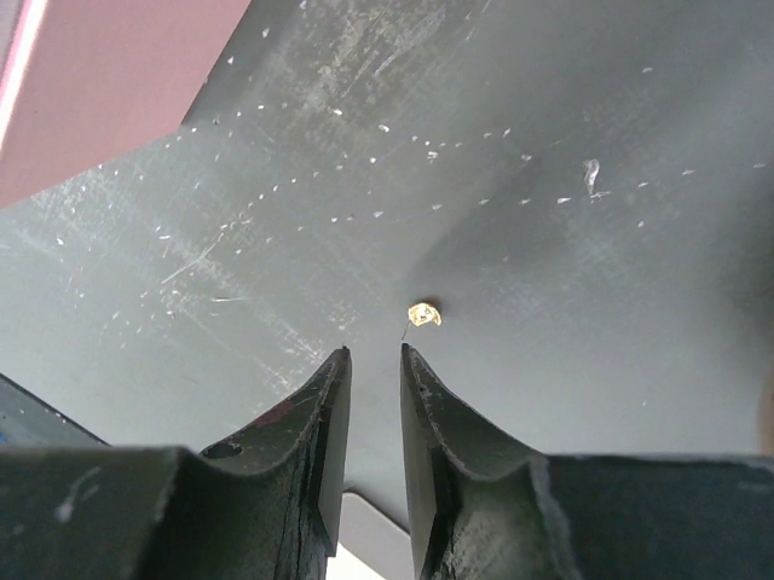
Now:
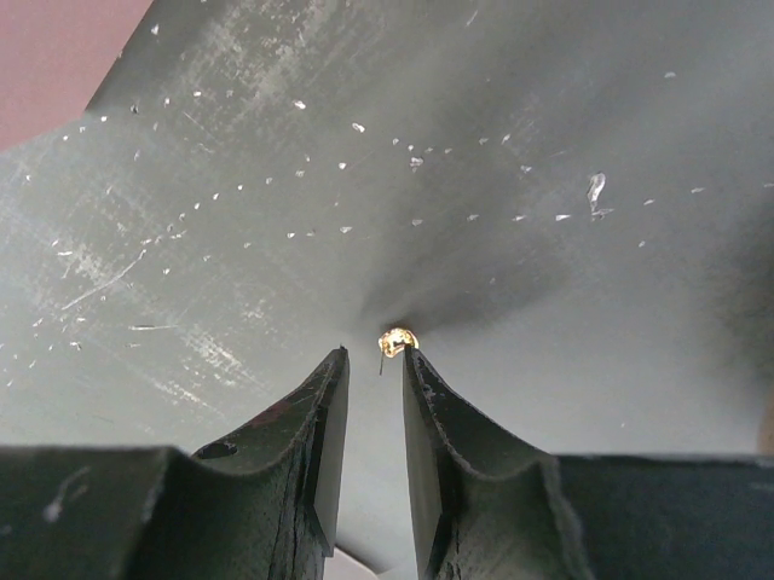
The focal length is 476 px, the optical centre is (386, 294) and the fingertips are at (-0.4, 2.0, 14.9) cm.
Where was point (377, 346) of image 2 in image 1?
[407, 317]
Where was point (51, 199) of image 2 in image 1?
[156, 194]
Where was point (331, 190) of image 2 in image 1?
[365, 181]
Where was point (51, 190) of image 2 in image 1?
[156, 186]
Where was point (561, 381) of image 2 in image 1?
[576, 355]
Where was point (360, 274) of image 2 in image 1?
[391, 253]
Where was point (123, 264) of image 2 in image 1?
[207, 245]
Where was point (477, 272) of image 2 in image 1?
[491, 251]
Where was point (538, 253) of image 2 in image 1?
[544, 233]
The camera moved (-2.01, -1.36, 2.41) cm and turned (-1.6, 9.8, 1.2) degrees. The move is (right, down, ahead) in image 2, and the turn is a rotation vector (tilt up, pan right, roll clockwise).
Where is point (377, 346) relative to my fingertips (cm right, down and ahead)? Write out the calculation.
Match in image 1: (407, 317)
Lens distortion: small
With the camera's turn undone = (407, 317) rotated by (1.6, -9.8, -1.2) degrees = (326, 304)
Disparity in x = 326 - 377 = -51 px
Pixels from centre = 326 - 386 = -60 px
Depth = (focal length · move right - pixels from centre · move ahead) / disparity = (476 · (-2.01) - (-60) · 2.41) / (-51) = (-956.76 - (-144.6)) / (-51) = -812.16 / (-51) = 15.9 cm
Right of the camera = (x - centre x) · depth / focal length = (377 - 386) · 15.9 / 476 = -0.3 cm
Down from the camera = (y - centre y) · depth / focal length = (346 - 294) · 15.9 / 476 = 1.7 cm
Offset = (right, down, depth) - fingertips = (-0.3, 1.7, 15.9) - (-0.4, 2.0, 14.9) = (0.1, -0.3, 1.0) cm
Between the fingers? maybe
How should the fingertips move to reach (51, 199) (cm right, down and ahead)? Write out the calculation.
Match in image 1: (156, 194)
Lens distortion: small
With the camera's turn undone = (156, 194) rotated by (1.6, -9.8, -1.2) degrees = (41, 175)
Disparity in y = 175 - 199 = -24 px
Pixels from centre = 175 - 294 = -119 px
Depth = (focal length · move down - pixels from centre · move ahead) / disparity = (476 · (-1.36) - (-119) · 2.41) / (-24) = (-647.36 - (-286.79)) / (-24) = -360.57 / (-24) = 15.0 cm
Right of the camera = (x - centre x) · depth / focal length = (51 - 386) · 15.0 / 476 = -10.6 cm
Down from the camera = (y - centre y) · depth / focal length = (199 - 294) · 15.0 / 476 = -3.0 cm
Offset = (right, down, depth) - fingertips = (-10.6, -3.0, 15.0) - (-0.4, 2.0, 14.9) = (-10.2, -5.0, 0.1) cm
Between the fingers? no
